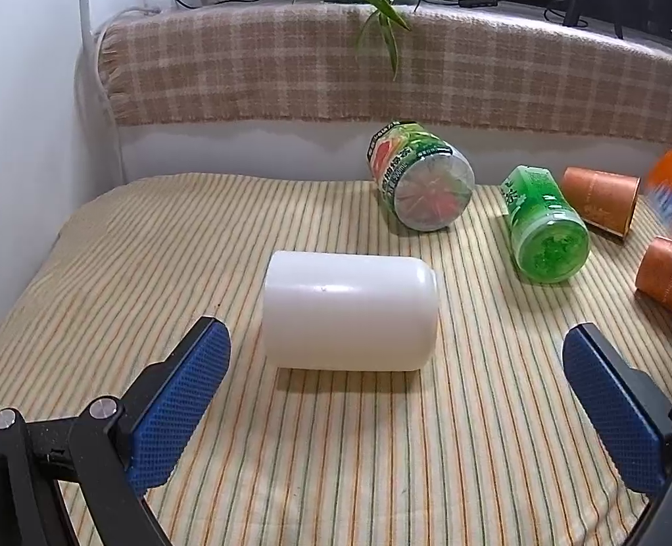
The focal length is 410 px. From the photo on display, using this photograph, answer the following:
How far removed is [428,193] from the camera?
344 mm

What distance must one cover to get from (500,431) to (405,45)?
0.384 m

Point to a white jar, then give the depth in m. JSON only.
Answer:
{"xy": [350, 312], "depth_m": 0.217}

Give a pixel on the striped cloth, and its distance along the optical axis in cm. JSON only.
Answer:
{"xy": [326, 485], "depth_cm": 19.8}

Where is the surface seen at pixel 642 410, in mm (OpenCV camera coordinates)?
(60, 31, 61)

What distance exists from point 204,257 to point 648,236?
46.8cm

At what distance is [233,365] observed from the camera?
0.857 ft

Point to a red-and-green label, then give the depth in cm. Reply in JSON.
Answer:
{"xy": [399, 153], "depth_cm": 34.1}

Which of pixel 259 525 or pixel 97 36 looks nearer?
pixel 259 525

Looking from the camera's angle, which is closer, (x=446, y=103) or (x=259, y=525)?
(x=259, y=525)

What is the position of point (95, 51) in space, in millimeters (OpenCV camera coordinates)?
(-321, -260, 392)

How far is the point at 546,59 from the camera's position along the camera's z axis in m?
0.372

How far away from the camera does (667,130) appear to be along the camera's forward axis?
404 mm

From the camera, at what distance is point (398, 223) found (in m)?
0.387

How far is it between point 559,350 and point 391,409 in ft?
0.427

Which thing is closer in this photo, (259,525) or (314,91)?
(259,525)

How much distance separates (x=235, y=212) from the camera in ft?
1.325

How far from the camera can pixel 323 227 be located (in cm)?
38.2

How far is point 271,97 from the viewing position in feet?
1.429

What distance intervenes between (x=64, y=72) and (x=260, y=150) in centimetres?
28.1
